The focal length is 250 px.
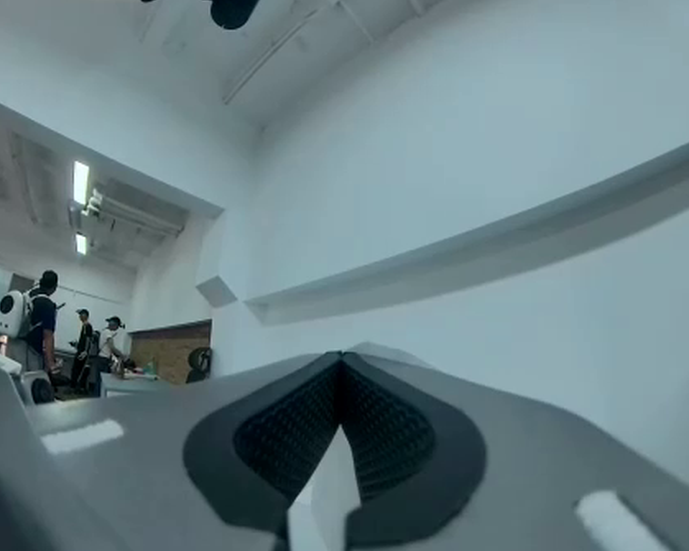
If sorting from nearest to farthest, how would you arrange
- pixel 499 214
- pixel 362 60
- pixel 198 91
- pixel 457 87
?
pixel 499 214, pixel 457 87, pixel 362 60, pixel 198 91

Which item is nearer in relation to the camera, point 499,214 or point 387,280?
point 499,214

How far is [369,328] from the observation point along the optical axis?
3.567 ft

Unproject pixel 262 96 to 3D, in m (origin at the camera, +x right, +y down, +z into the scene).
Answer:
(-0.695, -1.441, 1.659)

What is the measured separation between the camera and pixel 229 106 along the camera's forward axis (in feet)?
5.61

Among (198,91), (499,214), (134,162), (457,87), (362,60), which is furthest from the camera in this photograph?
(198,91)

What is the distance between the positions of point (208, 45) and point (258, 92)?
23.48 inches

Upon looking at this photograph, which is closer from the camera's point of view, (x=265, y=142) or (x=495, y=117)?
(x=495, y=117)

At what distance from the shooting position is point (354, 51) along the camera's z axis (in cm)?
133.4

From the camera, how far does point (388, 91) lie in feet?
3.54

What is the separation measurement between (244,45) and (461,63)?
1662 millimetres

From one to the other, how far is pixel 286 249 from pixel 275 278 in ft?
0.56

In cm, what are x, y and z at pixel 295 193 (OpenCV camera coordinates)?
(-29.2, -47.5, 138.2)

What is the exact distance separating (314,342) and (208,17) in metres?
2.36

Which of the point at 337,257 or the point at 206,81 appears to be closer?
the point at 337,257

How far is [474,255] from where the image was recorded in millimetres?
854

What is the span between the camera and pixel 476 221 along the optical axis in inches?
28.44

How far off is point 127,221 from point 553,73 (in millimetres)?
4310

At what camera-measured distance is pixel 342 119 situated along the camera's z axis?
1264 mm

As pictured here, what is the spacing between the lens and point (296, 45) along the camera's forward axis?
1.27 meters

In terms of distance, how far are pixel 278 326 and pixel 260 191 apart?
0.94 meters

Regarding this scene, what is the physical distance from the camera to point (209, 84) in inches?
62.37

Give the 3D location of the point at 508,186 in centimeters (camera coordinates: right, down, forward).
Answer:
(52.5, -26.7, 66.5)
